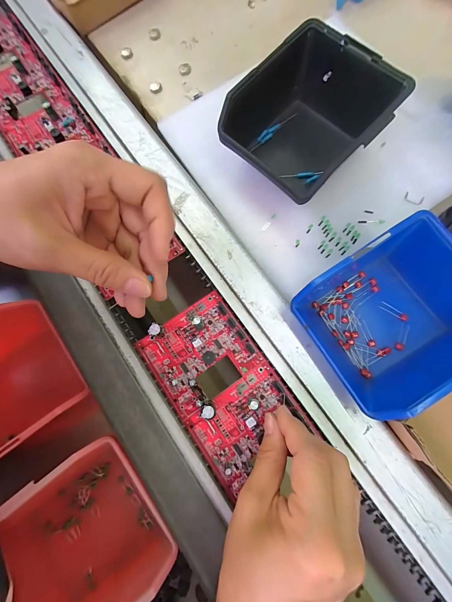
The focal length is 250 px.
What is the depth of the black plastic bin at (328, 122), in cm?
25.0
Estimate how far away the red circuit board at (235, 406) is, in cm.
22.9
